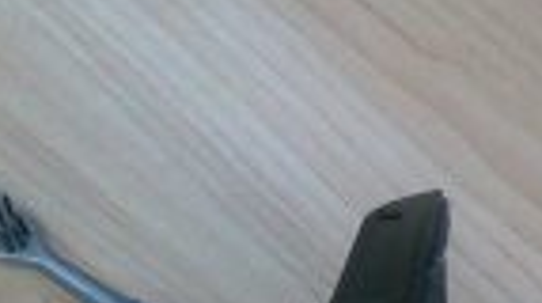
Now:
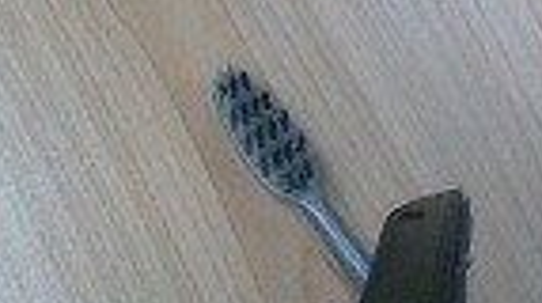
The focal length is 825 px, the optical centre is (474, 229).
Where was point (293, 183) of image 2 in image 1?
[13, 242]
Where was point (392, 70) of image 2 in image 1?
[82, 132]
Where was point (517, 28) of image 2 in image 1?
[185, 71]
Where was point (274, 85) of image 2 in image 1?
out of view
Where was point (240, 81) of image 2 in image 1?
out of view
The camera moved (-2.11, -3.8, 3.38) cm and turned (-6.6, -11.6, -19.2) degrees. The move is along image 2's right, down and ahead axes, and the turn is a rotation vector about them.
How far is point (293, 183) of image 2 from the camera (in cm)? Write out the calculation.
Match in image 1: (13, 242)
Lens distortion: small
Corrected for the turn = (13, 242) rotated by (6.6, 11.6, 19.2) degrees = (239, 35)
Parallax in y = 35 - 183 = -148 px
Pixels from centre = 35 - 229 = -194 px
Depth = (focal length * move down - pixels from centre * move ahead) / parallax = (825 * (-3.8) - (-194) * 3.38) / (-148) = (-3135 - (-655.72)) / (-148) = -2479.28 / (-148) = 16.8 cm
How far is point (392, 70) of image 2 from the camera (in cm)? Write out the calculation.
Match in image 1: (82, 132)
Lens distortion: small
Corrected for the turn = (82, 132) rotated by (6.6, 11.6, 19.2) degrees = (326, -48)
Parallax in y = -48 - 70 = -118 px
Pixels from centre = -48 - 229 = -277 px
Depth = (focal length * move down - pixels from centre * move ahead) / parallax = (825 * (-3.8) - (-277) * 3.38) / (-118) = (-3135 - (-936.26)) / (-118) = -2198.74 / (-118) = 18.6 cm
